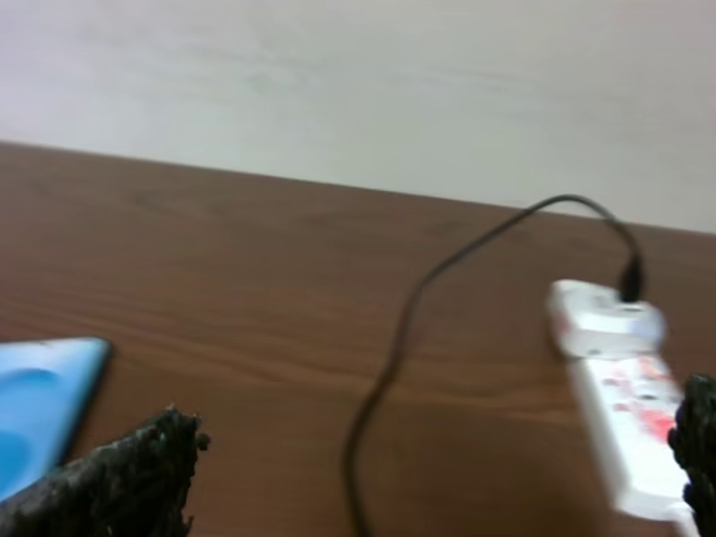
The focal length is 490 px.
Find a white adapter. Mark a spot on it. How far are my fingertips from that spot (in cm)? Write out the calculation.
Where the fingertips would meet: pixel (416, 443), depth: about 9.5 cm
White adapter: pixel (609, 330), depth: about 32.5 cm
Forward = object depth - fingertip depth = 32.5 - 9.5 = 23.0 cm
Right of the fingertips: about 12.9 cm
Down from the fingertips: about 0.9 cm
Total distance = sqrt(forward^2 + right^2 + down^2) = sqrt(23.0^2 + 12.9^2 + 0.9^2) = 26.4 cm
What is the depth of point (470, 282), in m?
0.436
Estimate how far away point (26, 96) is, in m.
0.596
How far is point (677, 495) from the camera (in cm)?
24.8
